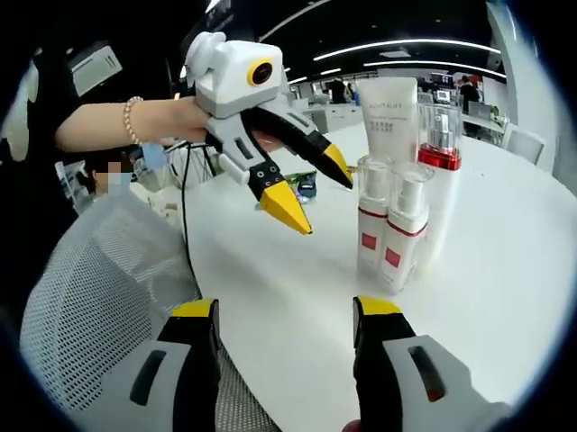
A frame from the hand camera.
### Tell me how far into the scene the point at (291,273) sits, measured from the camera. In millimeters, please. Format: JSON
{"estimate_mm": 218}

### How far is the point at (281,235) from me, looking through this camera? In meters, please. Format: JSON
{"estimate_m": 0.282}

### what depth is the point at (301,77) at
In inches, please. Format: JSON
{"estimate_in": 170.1}

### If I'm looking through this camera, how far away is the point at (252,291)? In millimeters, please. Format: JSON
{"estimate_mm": 207}

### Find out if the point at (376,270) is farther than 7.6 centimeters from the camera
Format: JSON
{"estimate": true}

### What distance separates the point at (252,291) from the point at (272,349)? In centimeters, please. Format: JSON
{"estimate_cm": 7.8}

